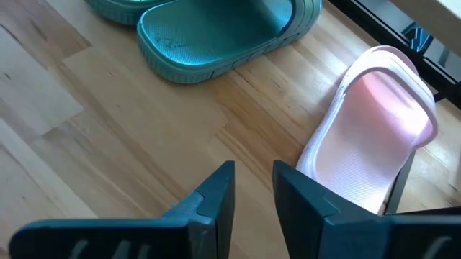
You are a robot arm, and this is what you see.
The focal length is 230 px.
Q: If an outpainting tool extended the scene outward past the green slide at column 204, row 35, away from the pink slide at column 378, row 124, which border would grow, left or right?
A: Left
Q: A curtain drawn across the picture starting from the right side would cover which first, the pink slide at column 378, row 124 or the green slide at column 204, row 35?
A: The pink slide
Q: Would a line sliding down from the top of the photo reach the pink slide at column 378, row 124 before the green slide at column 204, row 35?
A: No
